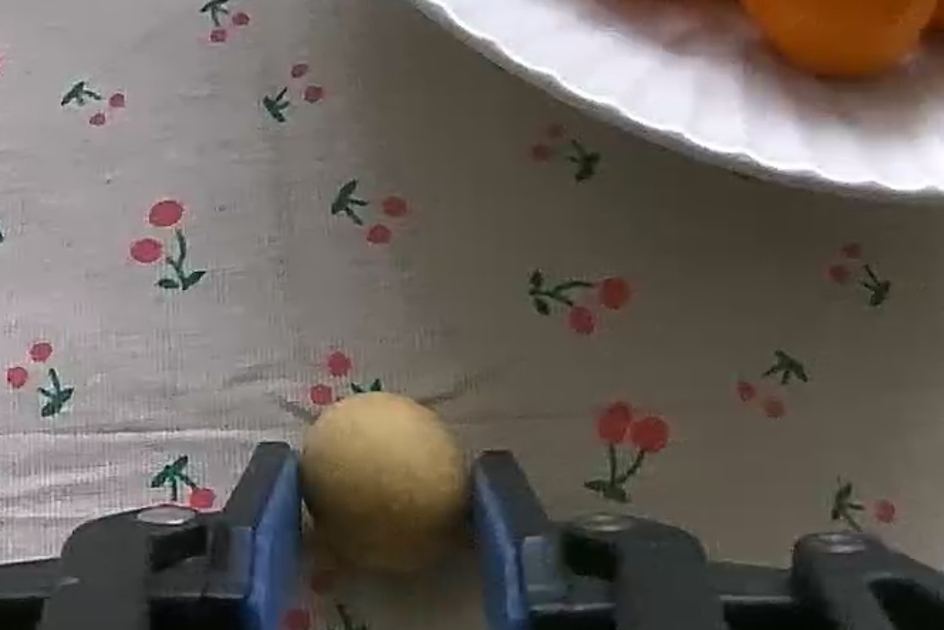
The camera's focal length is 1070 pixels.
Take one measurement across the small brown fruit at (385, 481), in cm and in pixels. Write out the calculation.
Real span ≈ 2.7 cm
Edges: (385, 393), (385, 576)
Span in the image = 576 − 393 = 183 px
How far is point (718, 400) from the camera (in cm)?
17.7
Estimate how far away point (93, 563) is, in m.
0.092
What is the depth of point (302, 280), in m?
0.188
